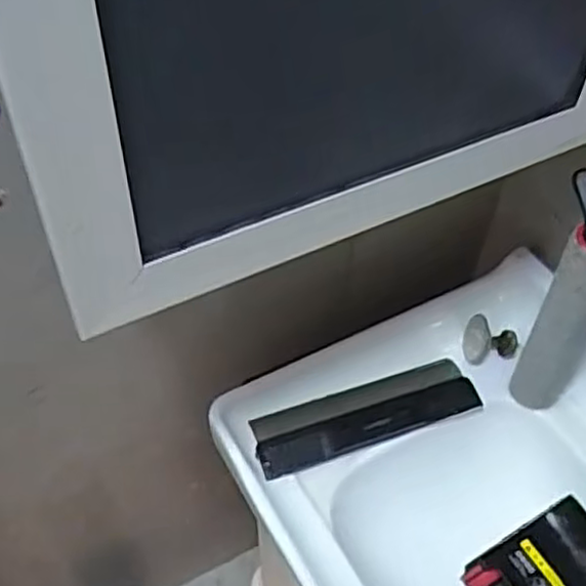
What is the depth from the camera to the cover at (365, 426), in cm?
88.1
